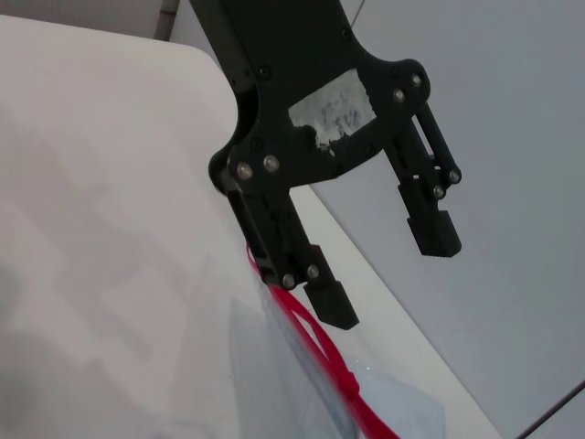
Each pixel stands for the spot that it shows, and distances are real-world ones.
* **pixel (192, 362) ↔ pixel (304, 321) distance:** 10.9 cm
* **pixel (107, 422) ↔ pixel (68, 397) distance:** 2.6 cm
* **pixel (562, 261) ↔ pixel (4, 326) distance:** 38.7 cm
